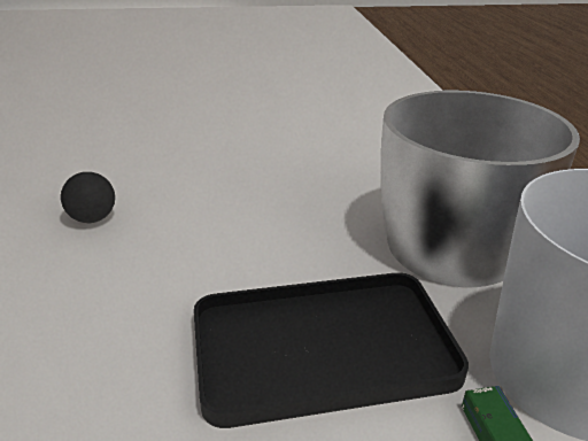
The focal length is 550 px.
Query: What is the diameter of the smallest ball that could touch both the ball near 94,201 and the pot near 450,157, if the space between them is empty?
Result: Approximately 20 centimetres.
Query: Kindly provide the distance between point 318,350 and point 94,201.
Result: Approximately 21 centimetres.
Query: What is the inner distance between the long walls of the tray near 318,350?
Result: Approximately 9 centimetres.
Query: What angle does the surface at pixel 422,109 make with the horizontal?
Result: Approximately 89°.
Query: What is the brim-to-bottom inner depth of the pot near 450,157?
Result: Approximately 9 centimetres.
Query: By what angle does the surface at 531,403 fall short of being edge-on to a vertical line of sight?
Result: Approximately 4°.
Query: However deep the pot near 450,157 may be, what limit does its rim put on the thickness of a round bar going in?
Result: Approximately 11 centimetres.
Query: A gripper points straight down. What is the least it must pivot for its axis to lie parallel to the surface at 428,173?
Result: Approximately 2°.
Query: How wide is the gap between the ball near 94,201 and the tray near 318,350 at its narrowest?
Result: Approximately 13 centimetres.
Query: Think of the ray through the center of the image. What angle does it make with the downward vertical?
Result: Approximately 57°.
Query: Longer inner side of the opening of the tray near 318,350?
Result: Approximately 14 centimetres.
